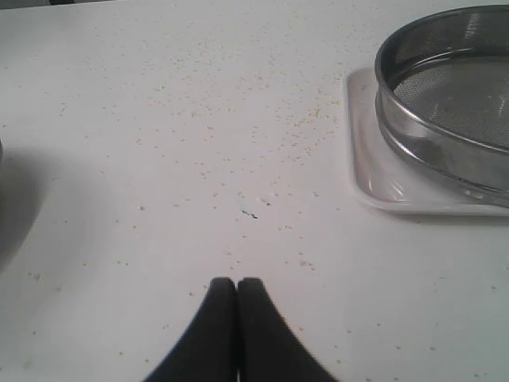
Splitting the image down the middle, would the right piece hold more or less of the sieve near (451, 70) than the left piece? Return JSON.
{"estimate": "more"}
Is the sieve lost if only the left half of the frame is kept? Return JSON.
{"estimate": "yes"}
